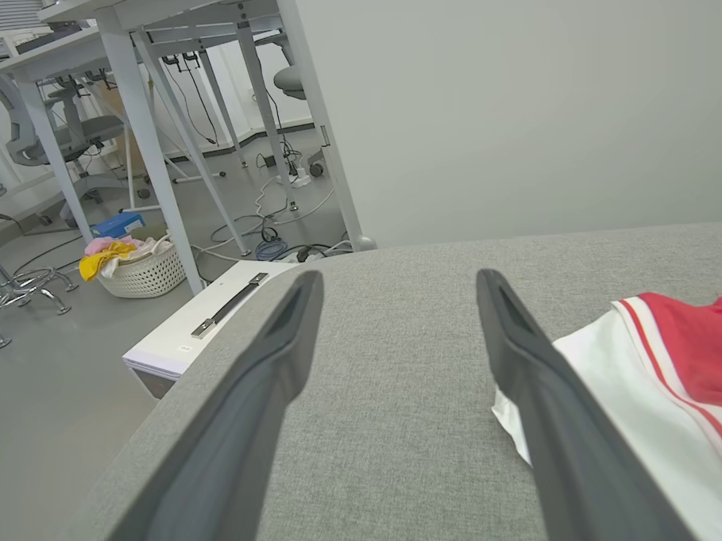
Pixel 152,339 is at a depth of 76.7 cm.
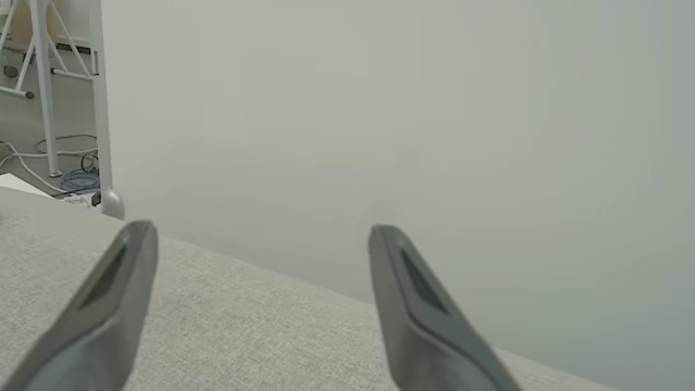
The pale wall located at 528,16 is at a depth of 49.3 cm.
